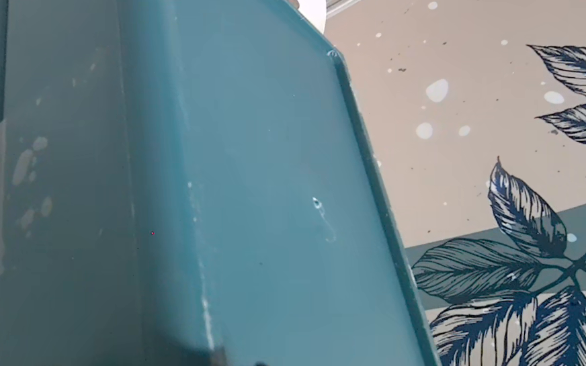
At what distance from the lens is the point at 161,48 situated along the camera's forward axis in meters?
0.11

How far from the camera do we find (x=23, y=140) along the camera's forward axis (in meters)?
0.12

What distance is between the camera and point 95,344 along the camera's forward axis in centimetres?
8.8

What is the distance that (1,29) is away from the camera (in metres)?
0.14

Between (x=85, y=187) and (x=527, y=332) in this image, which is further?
(x=527, y=332)

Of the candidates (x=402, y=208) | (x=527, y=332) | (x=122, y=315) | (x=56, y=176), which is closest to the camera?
(x=122, y=315)

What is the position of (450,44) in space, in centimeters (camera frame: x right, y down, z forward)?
(23.0, -20.7, 79.7)

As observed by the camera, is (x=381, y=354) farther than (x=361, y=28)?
No

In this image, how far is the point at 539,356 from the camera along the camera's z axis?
0.72 m

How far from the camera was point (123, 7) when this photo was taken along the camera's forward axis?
11.1 centimetres

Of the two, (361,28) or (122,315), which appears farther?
(361,28)

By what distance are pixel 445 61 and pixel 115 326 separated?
0.79 m

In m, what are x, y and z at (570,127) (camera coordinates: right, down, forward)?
(0.345, -0.076, 0.733)

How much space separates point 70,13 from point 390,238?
0.564ft

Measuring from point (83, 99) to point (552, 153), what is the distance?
0.73 meters

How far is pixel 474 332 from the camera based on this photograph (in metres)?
0.75

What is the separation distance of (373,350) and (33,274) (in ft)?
0.41

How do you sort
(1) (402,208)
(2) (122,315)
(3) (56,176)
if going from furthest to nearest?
(1) (402,208), (3) (56,176), (2) (122,315)

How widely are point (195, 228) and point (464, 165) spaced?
726mm

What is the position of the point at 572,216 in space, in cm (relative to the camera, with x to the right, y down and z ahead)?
(33.5, 3.3, 72.4)

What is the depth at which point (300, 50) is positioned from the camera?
0.708 ft

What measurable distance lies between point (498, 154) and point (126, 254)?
0.74m

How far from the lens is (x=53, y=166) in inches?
4.30
